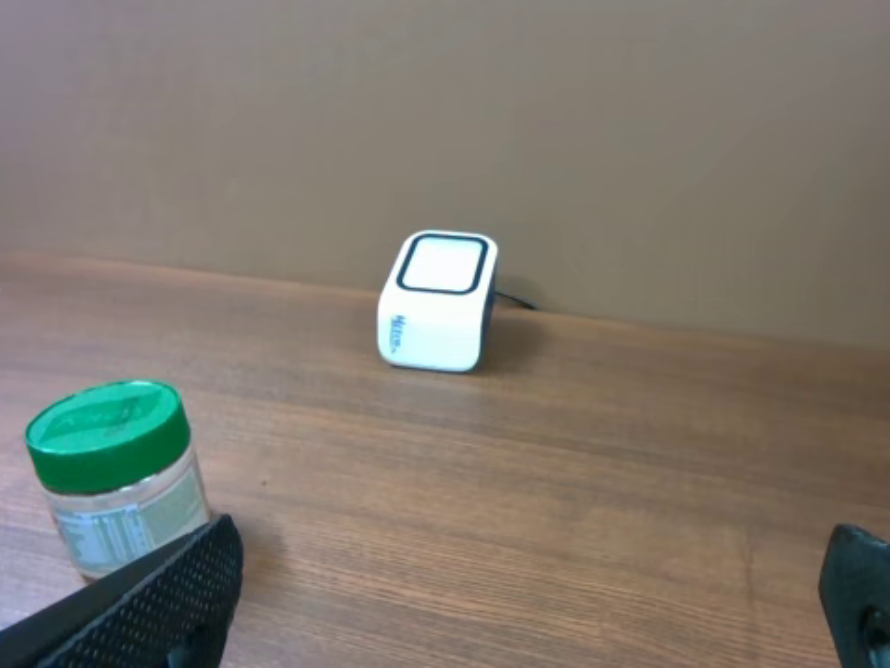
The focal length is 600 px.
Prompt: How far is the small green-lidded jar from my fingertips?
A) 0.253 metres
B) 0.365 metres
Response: A

